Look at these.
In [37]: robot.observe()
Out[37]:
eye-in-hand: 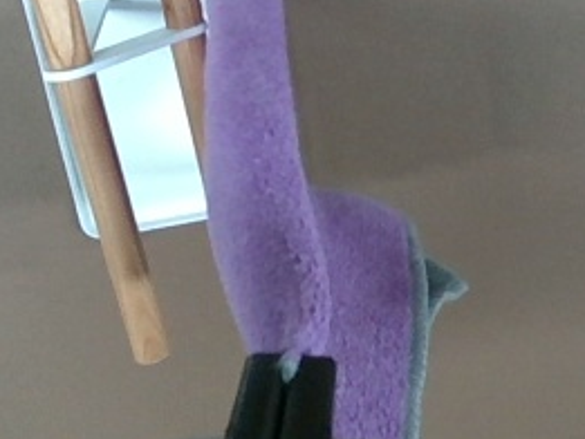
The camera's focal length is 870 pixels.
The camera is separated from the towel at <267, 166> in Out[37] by 191mm.
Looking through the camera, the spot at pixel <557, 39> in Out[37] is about 447mm away.
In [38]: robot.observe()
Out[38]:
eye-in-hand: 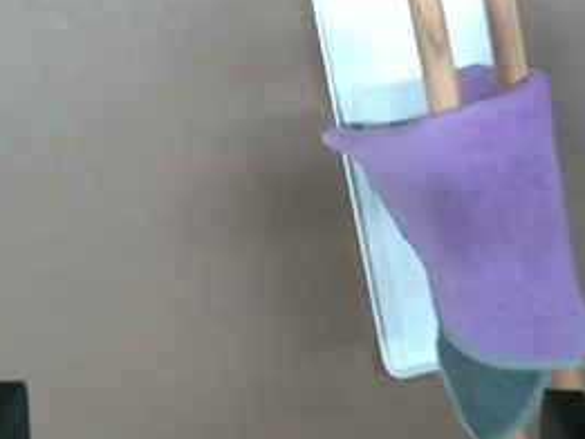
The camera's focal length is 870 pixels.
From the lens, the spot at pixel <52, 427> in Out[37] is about 519mm away.
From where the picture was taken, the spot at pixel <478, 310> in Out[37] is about 514mm away.
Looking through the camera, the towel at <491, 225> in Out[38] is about 386mm away.
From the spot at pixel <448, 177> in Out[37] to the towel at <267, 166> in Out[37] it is 299mm.
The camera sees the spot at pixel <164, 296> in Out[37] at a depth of 491mm.
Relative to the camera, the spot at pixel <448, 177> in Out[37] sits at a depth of 476mm.
